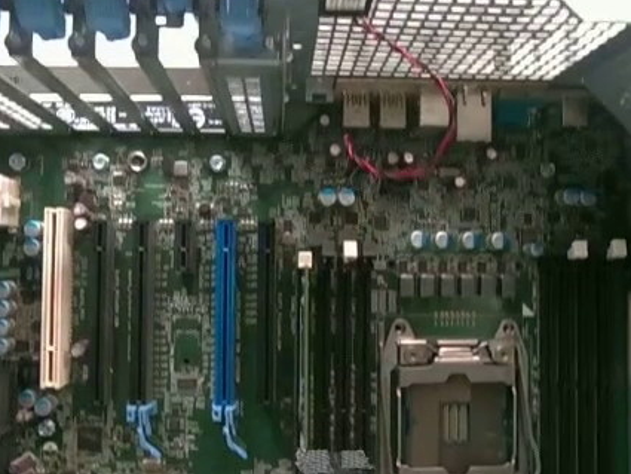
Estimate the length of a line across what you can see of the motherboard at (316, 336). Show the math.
Real size ≈ 27.2 cm
Endpoints: (6, 362), (539, 319)
Size in pixels = sqrt((539 - 6)^2 + (362 - 319)^2) = 535 px
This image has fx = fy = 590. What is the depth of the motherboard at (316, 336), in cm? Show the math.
Distance from the camera = focal length * real size / size in pixels = 590 * 27.2 / 535 = 30.0 cm
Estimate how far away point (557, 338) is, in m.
0.303
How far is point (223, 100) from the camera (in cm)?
23.3
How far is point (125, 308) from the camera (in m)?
0.295
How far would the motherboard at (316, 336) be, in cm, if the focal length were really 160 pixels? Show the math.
Distance from the camera = focal length * real size / size in pixels = 160 * 27.2 / 535 = 8.1 cm
